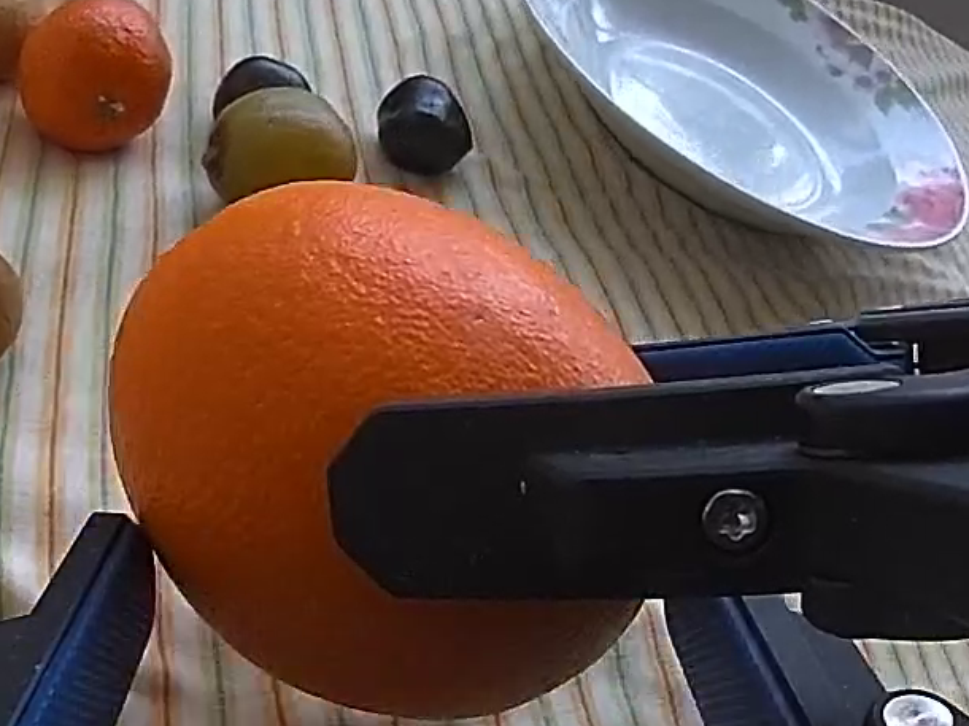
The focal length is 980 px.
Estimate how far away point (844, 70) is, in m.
0.352
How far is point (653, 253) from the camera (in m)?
0.265
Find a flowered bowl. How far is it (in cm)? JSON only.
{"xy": [891, 156], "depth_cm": 32.4}
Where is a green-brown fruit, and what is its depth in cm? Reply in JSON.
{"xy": [288, 148], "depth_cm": 20.7}
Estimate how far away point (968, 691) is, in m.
0.186
